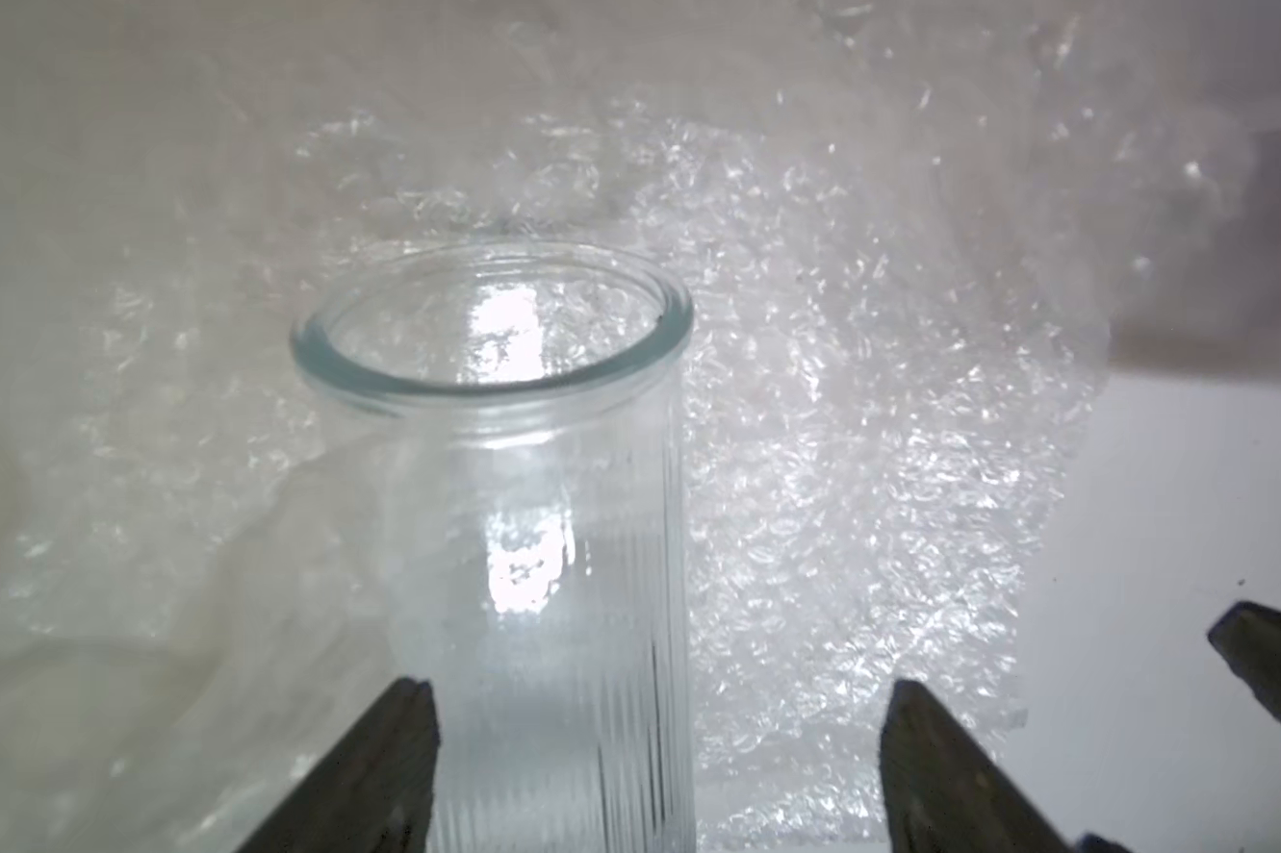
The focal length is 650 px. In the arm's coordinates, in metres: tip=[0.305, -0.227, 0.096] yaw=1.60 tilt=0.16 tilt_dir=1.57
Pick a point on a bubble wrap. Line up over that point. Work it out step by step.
Bubble wrap: at (140, 71)
Where the gripper would land: (611, 408)
Offset right in the image: about -0.084 m
Offset up in the image: about 0.076 m
Image right, in the arm's axes = (cos(yaw), sin(yaw)) = (cos(1.60), sin(1.60)) = (-0.029, 1.000)
Image up, in the arm's axes = (-sin(yaw), cos(yaw)) = (-1.000, -0.029)
Move = offset right * image right + offset up * image up = -0.084 * (-0.029, 1.000) + 0.076 * (-1.000, -0.029) = (-0.074, -0.086) m
New position = tip + move = (0.305, -0.227) + (-0.074, -0.086) = (0.231, -0.313) m
Length of the move = sqrt((-0.074)^2 + (-0.086)^2) = 0.113 m
Lined up to begin with (within 0.02 m)? 0.113 >= 0.02, so no
